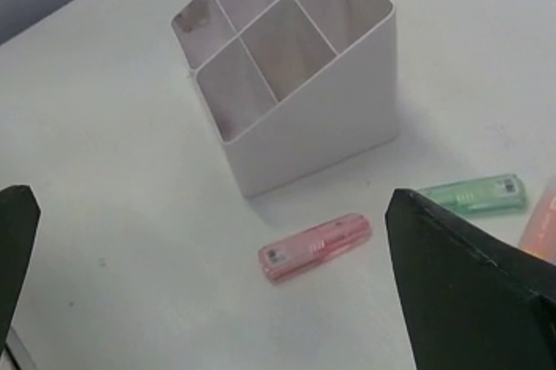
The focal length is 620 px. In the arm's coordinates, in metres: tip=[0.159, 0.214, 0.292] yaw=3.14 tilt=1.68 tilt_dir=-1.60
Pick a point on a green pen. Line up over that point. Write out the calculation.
Green pen: pixel (498, 192)
Where the gripper would land: below the image
Offset right in the image ~ 0.133 m
Offset up in the image ~ 0.191 m
Image right, in the arm's axes = (cos(yaw), sin(yaw)) = (cos(3.14), sin(3.14)) = (-1.000, 0.002)
Image up, in the arm's axes = (-sin(yaw), cos(yaw)) = (-0.002, -1.000)
Move = offset right * image right + offset up * image up = 0.133 * (-1.000, 0.002) + 0.191 * (-0.002, -1.000) = (-0.133, -0.191) m
Target = tip + move = (0.159, 0.214) + (-0.133, -0.191) = (0.026, 0.023) m
Length of the move = sqrt((-0.133)**2 + (-0.191)**2) = 0.233 m
Lined up to begin with (within 0.02 m)? 0.233 >= 0.02, so no
